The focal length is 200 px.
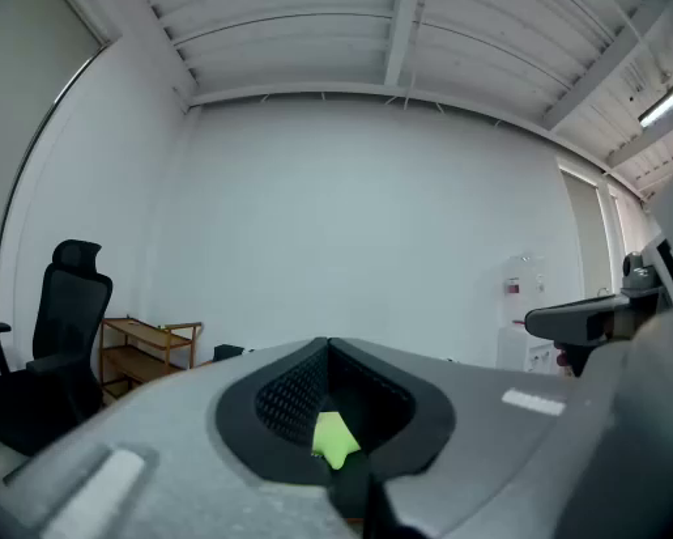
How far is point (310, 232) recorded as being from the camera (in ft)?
3.819

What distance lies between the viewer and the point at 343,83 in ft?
3.689

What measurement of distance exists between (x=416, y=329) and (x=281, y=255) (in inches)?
35.71

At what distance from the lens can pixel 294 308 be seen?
1.117 m

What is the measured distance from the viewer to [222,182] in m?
1.185

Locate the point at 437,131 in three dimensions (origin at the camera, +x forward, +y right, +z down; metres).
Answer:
(1.265, 0.829, -1.080)

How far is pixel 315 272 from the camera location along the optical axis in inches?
44.91

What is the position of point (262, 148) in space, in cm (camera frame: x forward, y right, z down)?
(122.0, -54.5, -88.0)

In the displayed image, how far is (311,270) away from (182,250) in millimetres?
916

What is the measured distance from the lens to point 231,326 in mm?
1096

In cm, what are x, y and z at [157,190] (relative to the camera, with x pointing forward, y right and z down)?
(110.3, -138.0, -57.2)

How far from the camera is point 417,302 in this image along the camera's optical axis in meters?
1.139

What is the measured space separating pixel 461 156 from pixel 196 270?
2096 mm

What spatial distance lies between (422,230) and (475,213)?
0.449 metres

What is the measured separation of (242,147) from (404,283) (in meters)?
1.496

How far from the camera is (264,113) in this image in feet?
4.130

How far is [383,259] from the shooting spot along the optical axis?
45.63 inches

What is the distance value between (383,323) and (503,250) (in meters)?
1.016
